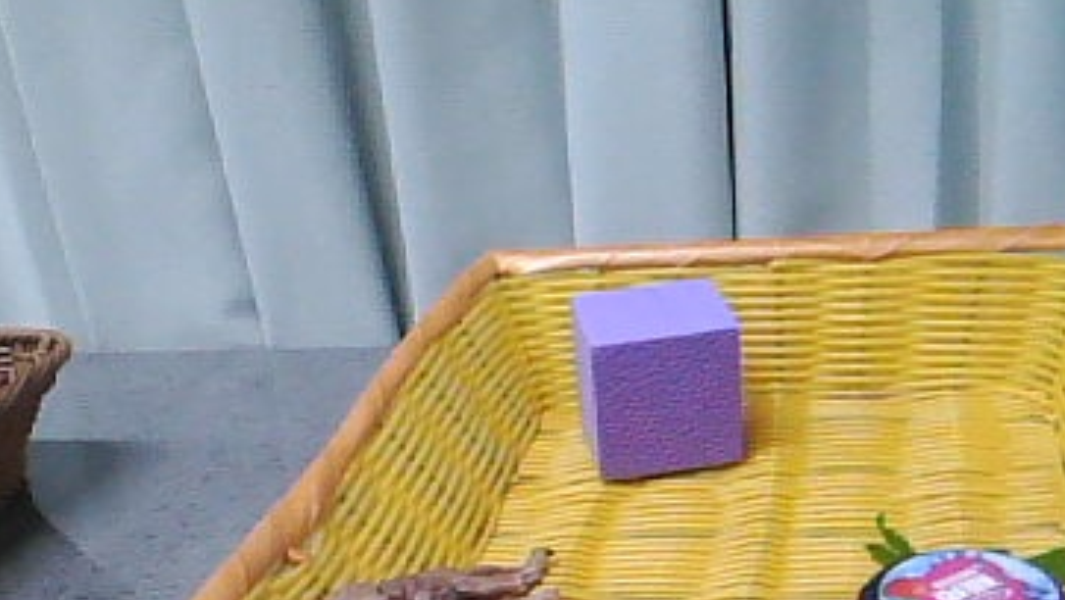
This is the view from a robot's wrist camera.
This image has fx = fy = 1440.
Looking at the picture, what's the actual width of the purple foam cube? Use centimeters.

6.4 centimetres

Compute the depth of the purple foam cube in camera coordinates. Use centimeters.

56.1 centimetres

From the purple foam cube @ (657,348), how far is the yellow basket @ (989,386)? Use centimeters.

15.9 centimetres

